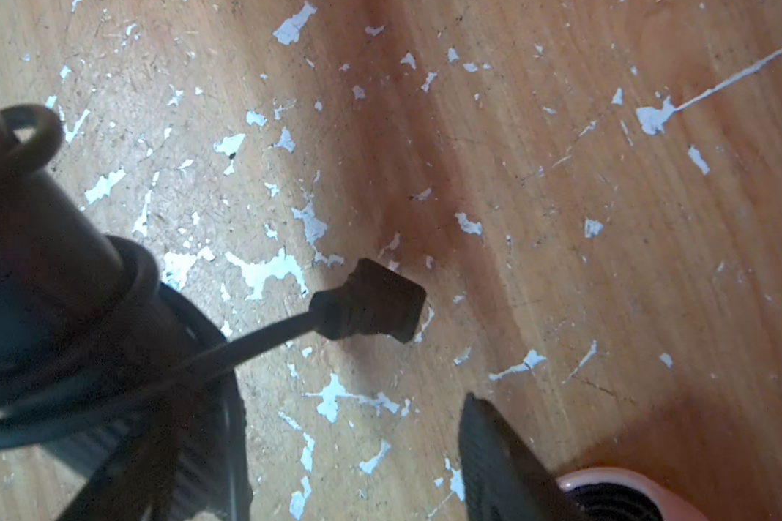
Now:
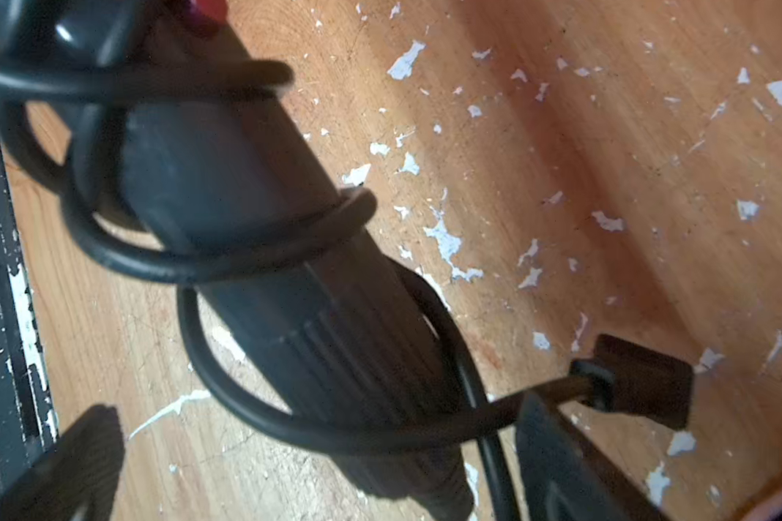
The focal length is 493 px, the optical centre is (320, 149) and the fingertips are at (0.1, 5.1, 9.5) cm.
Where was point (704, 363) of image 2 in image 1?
[527, 363]
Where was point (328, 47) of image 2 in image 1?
out of view
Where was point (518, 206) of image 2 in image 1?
[387, 199]
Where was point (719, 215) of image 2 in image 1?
[567, 230]
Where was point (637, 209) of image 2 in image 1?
[496, 216]
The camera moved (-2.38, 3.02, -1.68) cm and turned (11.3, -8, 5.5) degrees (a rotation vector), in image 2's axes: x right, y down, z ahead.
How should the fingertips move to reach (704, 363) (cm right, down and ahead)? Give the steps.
Same point in image 1: (527, 363)
Lens distortion: small
Corrected for the turn = (527, 363) rotated by (-11.3, 8, -5.5) degrees = (675, 486)
Shift in y = 486 - 363 = 123 px
Pixels from centre = 486 - 149 = 337 px
Depth = (focal length * move down - pixels from centre * move ahead) / shift = (493 * 3.02 - 337 * (-1.68)) / 123 = (1488.86 - (-566.16)) / 123 = 2055.02 / 123 = 16.7 cm
Right of the camera: about 13.1 cm
Down from the camera: about 6.8 cm
Offset = (right, down, depth) - fingertips = (13.1, 6.8, 16.7) - (0.1, 5.1, 9.5) = (13.0, 1.7, 7.2) cm
Between the fingers? no
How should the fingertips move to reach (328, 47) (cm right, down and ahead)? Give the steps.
Same point in image 1: out of view, so can't triangulate
Estimated depth: about 24.0 cm
Right of the camera: about 0.4 cm
Down from the camera: about -4.7 cm
Offset = (right, down, depth) - fingertips = (0.4, -4.7, 24.0) - (0.1, 5.1, 9.5) = (0.3, -9.8, 14.5) cm
Between the fingers? no
